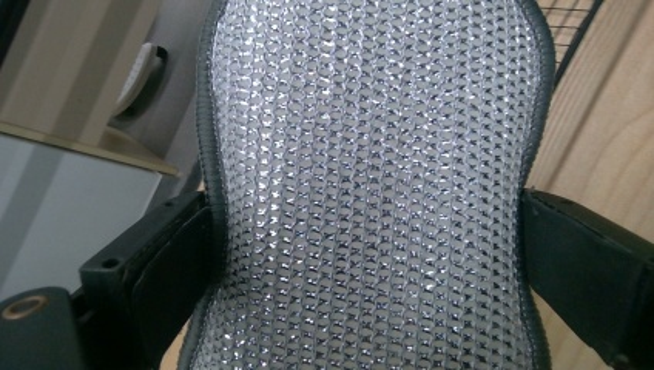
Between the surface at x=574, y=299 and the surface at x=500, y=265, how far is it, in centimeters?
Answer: Looks like 1.6 cm.
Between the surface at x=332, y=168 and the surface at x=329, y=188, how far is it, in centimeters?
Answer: Looks like 0.5 cm.
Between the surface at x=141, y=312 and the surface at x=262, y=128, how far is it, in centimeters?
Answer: Looks like 4.5 cm.
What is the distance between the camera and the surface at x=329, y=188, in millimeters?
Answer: About 81 mm from the camera.
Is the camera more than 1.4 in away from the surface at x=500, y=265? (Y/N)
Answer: Y
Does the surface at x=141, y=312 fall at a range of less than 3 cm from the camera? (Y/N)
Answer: N
